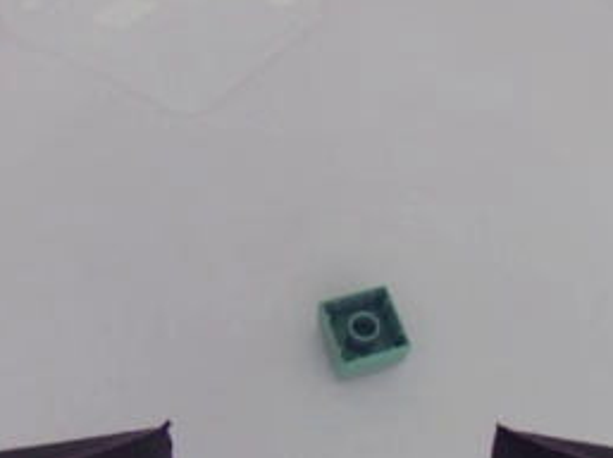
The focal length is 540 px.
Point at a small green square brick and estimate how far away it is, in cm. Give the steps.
Position in the image: (368, 349)
Edges: (350, 295), (376, 372)
Apparent size = √((376 - 350)² + (372 - 295)²) = 81 px
Actual size ≈ 3.6 cm
Depth = focal length × actual size / apparent size = 540 × 3.6 / 81 = 24.0 cm
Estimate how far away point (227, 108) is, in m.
0.317
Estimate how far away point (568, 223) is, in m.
0.295
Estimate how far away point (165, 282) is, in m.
0.261
